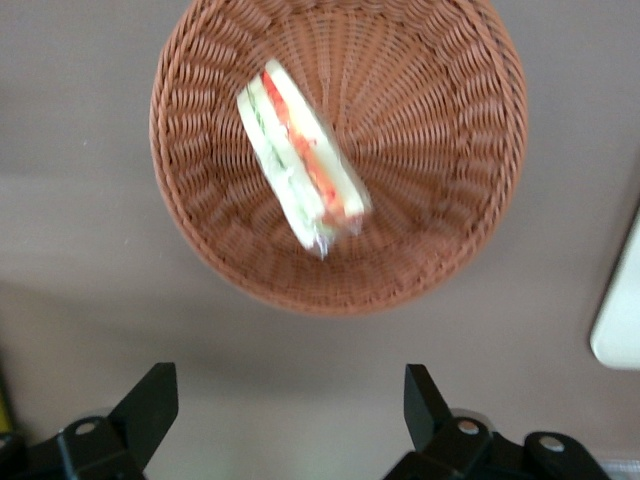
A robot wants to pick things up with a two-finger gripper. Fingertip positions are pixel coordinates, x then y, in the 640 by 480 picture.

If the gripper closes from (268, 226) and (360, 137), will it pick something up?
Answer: Yes

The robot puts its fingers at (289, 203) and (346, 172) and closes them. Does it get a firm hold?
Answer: No

